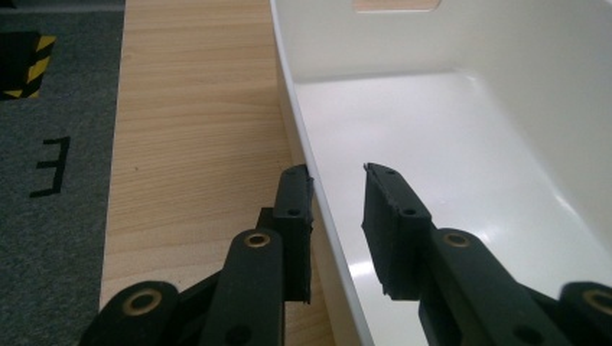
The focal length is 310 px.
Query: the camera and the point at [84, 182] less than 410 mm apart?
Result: nope
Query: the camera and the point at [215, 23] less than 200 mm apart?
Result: nope
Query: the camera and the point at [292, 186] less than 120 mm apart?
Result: yep
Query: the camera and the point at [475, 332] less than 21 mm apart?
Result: nope
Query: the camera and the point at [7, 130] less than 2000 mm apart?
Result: yep
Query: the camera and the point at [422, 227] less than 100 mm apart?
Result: yep
